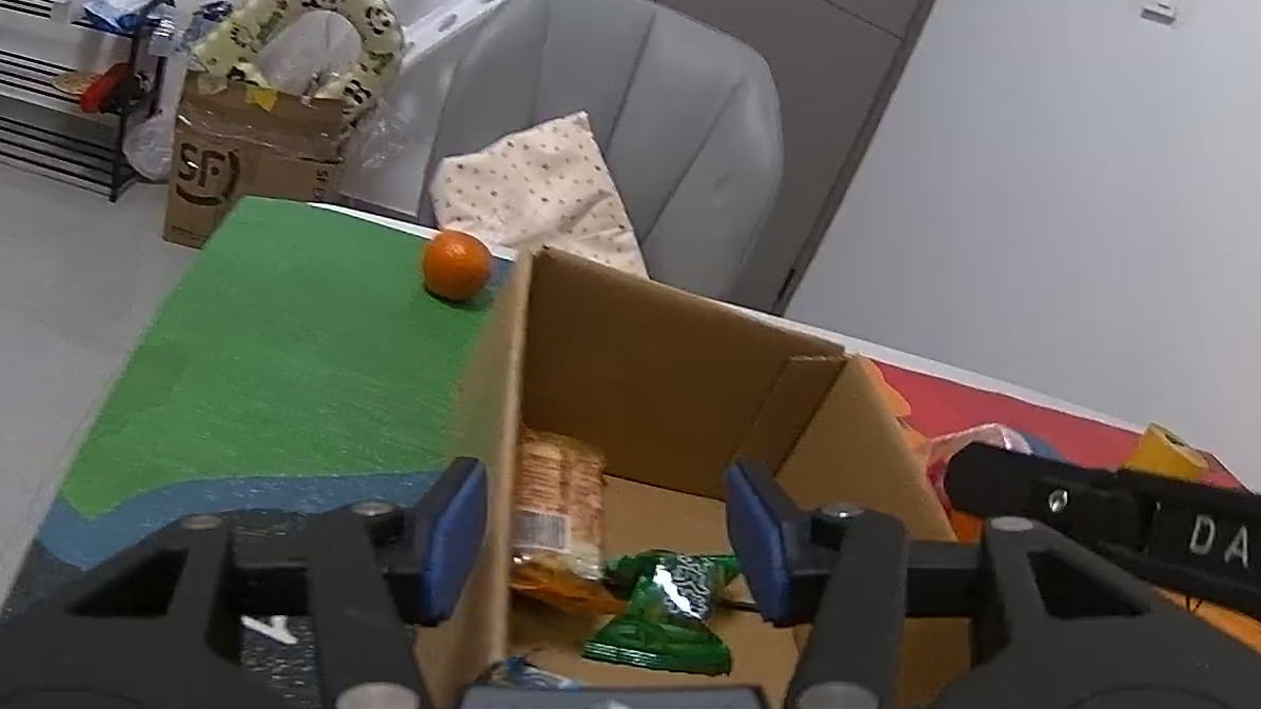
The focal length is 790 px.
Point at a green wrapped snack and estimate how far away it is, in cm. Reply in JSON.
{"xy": [670, 603], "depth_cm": 26.3}
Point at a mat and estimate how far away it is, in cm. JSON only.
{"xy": [280, 345], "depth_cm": 36.3}
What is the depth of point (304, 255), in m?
0.444
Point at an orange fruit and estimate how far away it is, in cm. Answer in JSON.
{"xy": [456, 266], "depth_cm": 45.5}
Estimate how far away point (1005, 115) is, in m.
1.556
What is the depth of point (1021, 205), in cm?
145.4
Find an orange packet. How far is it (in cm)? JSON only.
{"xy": [559, 492], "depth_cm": 29.1}
